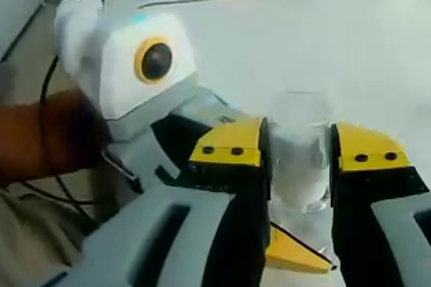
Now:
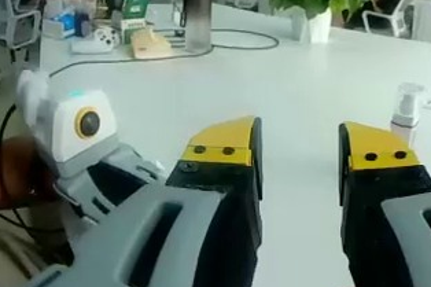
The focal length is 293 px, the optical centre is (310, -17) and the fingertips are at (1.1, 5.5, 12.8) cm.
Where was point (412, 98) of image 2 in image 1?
out of view
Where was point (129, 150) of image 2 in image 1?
[211, 97]
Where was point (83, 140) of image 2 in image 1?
[146, 86]
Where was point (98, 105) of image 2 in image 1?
[169, 33]
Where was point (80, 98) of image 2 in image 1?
[142, 24]
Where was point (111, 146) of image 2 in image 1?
[186, 92]
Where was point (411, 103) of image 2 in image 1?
out of view
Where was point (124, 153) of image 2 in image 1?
[203, 101]
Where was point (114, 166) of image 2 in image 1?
[189, 120]
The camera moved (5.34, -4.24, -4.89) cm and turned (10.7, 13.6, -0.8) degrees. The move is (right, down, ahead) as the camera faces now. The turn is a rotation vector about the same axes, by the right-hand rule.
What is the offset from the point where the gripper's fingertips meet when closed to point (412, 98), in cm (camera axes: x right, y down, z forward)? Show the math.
Match in image 1: out of view, so can't triangulate
Depth by eye ≈ 27.9 cm
Right of the camera ≈ 10.8 cm
Down from the camera ≈ 12.1 cm
From the fingertips = (right, down, depth) − fingertips = (10.8, 12.1, 27.9) − (1.1, 5.5, 12.8) = (9.7, 6.6, 15.1) cm
Between the fingers? no
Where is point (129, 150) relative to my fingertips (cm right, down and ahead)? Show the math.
Match in image 1: (211, 97)
Lens distortion: too large to triangulate
Depth by eye ≈ 19.5 cm
Right of the camera ≈ -16.3 cm
Down from the camera ≈ 15.1 cm
From the fingertips = (right, down, depth) − fingertips = (-16.3, 15.1, 19.5) − (1.1, 5.5, 12.8) = (-17.4, 9.6, 6.7) cm
Between the fingers? no
